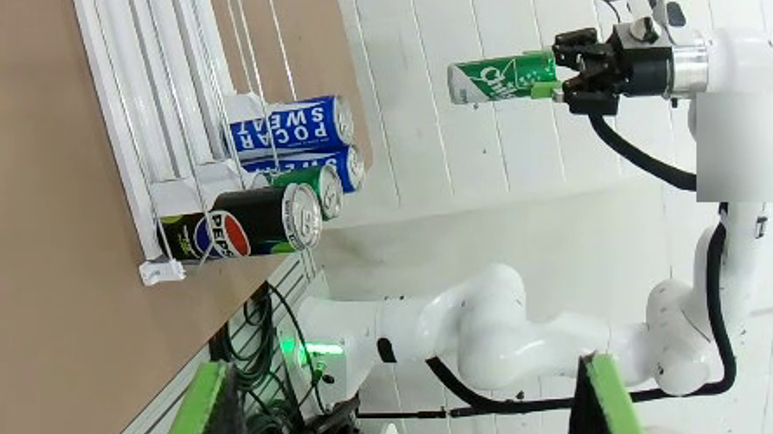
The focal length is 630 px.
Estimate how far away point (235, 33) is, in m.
0.740
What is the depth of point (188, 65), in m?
0.631
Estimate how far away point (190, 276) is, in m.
0.597
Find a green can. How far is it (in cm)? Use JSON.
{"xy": [505, 77], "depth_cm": 71.6}
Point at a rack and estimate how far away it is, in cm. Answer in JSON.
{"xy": [152, 11], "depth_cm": 57.9}
